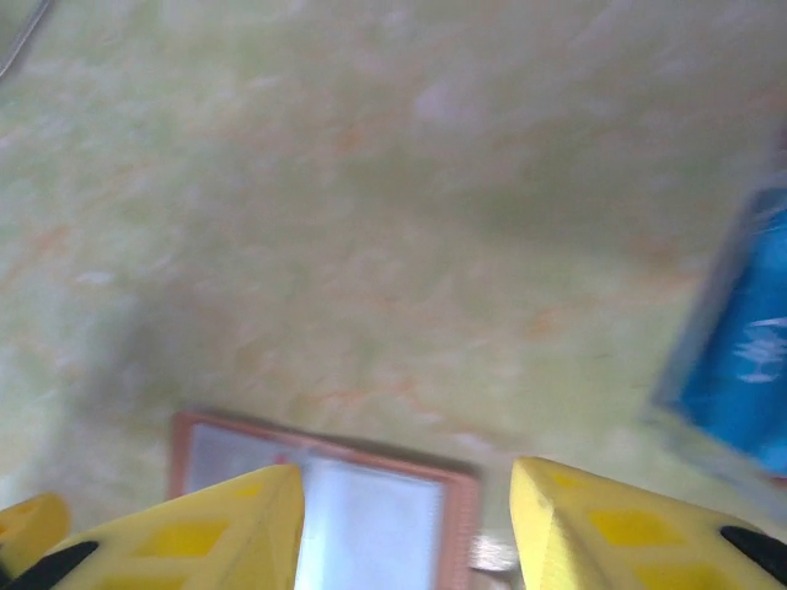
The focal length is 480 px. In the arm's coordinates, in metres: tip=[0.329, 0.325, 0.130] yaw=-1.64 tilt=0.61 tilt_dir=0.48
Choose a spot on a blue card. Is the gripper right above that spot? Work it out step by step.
Blue card: pixel (745, 357)
Where the gripper would land: (499, 399)
Gap right in the picture ≈ 0.083 m
Gap up in the picture ≈ 0.018 m
Picture right, in the arm's axes = (cos(yaw), sin(yaw)) = (cos(-1.64), sin(-1.64)) = (-0.069, -0.998)
Picture up, in the arm's axes = (-sin(yaw), cos(yaw)) = (0.998, -0.069)
Move = gap right × picture right + gap up × picture up = 0.083 × (-0.069, -0.998) + 0.018 × (0.998, -0.069) = (0.012, -0.084) m
Goal = tip + move = (0.329, 0.325) + (0.012, -0.084) = (0.341, 0.241) m
Distance to move = √(0.012² + (-0.084)²) = 0.085 m
Lined up (within 0.02 m)? 0.085 ≥ 0.02, so no
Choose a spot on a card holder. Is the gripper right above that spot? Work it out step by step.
Card holder: pixel (355, 498)
Where the gripper would land: (499, 399)
Gap right in the picture ≈ -0.065 m
Gap up in the picture ≈ -0.045 m
Picture right, in the arm's axes = (cos(yaw), sin(yaw)) = (cos(-1.64), sin(-1.64)) = (-0.069, -0.998)
Picture up, in the arm's axes = (-sin(yaw), cos(yaw)) = (0.998, -0.069)
Move = gap right × picture right + gap up × picture up = -0.065 × (-0.069, -0.998) + (-0.045) × (0.998, -0.069) = (-0.040, 0.068) m
Goal = tip + move = (0.329, 0.325) + (-0.040, 0.068) = (0.289, 0.393) m
Distance to move = √((-0.040)² + 0.068²) = 0.079 m
Lined up (within 0.02 m)? 0.079 ≥ 0.02, so no
